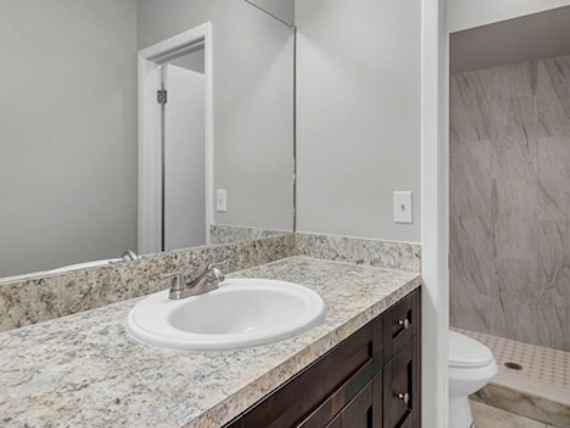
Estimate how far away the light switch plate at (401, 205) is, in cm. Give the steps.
Endpoints: (403, 190), (403, 224)
Real span ≈ 11.9 cm
Span in the image = 224 - 190 = 34 px
Focal length ≈ 380 px
Distance = focal length * real span / span in the image = 380 * 11.9 / 34 = 133.0 cm
